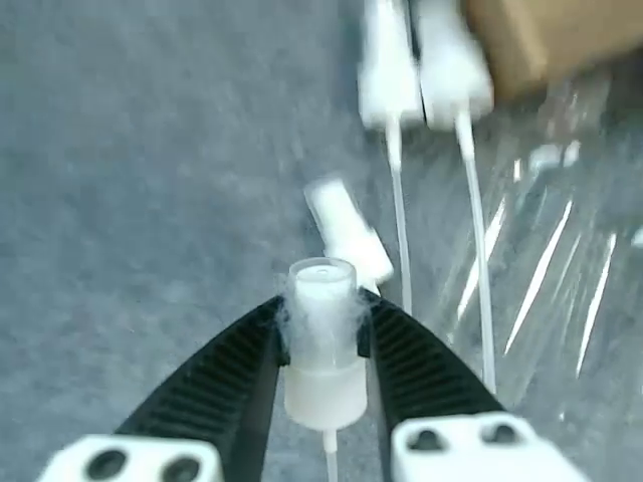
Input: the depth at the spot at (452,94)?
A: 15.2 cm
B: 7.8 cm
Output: A
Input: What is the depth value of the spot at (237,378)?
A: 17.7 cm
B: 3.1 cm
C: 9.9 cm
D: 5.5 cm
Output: C
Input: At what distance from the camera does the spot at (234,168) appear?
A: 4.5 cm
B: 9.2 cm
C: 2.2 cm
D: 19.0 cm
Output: D
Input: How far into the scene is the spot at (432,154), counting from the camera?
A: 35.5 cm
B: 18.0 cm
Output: B
